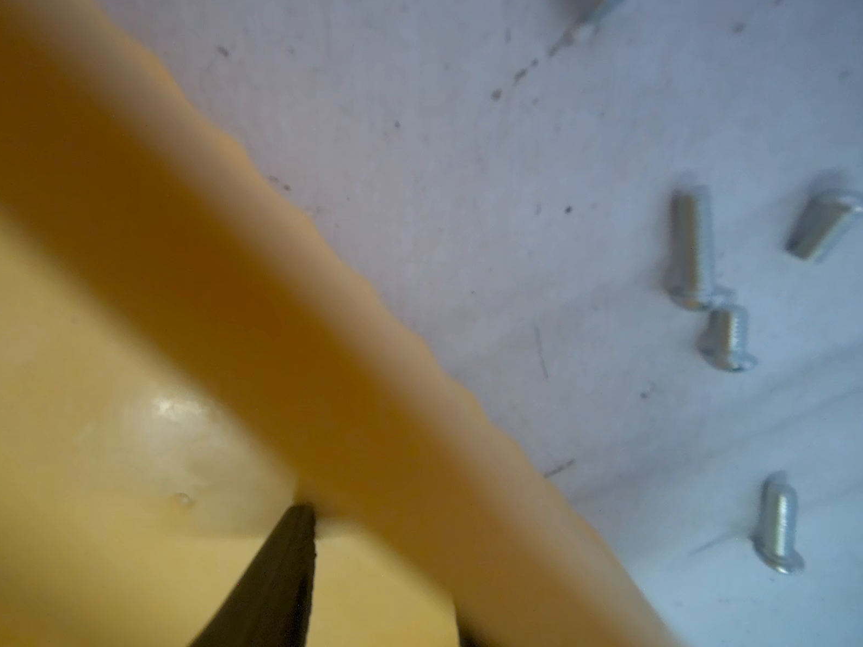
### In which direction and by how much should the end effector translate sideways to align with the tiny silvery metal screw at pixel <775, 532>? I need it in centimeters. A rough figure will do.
right by 12 cm

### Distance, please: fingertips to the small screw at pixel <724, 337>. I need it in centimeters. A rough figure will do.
~10 cm

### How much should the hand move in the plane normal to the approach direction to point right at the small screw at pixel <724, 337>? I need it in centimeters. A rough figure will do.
right by 8 cm; up by 4 cm

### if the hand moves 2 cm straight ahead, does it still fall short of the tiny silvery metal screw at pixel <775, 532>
nope

